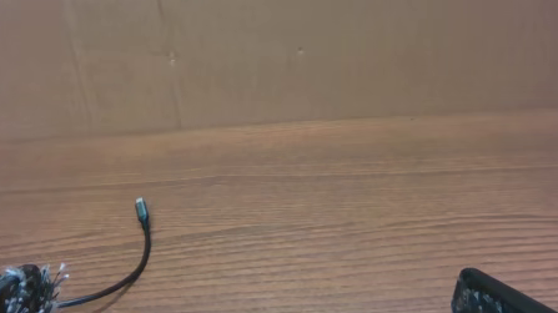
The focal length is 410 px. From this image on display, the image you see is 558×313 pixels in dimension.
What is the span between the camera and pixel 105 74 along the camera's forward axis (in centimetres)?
60.6

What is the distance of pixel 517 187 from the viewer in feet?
1.451

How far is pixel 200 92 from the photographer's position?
0.619 meters

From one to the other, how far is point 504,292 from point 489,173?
0.430m

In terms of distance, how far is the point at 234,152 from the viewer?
56.0cm

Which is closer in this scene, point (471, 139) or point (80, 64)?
point (471, 139)

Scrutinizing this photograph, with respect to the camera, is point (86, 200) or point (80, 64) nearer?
point (86, 200)

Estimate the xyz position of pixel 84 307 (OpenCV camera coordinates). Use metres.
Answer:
(-0.162, 0.126, 0.332)

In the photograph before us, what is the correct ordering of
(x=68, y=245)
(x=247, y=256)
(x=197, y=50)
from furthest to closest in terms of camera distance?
1. (x=197, y=50)
2. (x=68, y=245)
3. (x=247, y=256)

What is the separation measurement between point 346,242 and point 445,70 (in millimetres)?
348

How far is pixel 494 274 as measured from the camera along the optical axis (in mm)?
338

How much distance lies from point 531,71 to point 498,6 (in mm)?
113

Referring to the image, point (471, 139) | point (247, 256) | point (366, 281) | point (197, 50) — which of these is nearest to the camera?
point (366, 281)

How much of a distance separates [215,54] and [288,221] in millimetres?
297

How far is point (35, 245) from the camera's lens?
1.343 ft

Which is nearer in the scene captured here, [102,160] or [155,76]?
[102,160]

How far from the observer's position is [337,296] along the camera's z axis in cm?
32.9

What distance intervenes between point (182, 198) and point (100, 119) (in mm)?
273

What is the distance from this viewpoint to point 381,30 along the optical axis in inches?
22.53

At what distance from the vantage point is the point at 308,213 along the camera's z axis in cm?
42.6

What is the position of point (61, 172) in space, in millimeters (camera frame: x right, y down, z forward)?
(-301, 23, 544)

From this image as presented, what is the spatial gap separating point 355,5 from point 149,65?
0.313 meters

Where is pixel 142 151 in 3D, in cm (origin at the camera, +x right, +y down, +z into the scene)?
(-20.1, -0.7, 58.6)
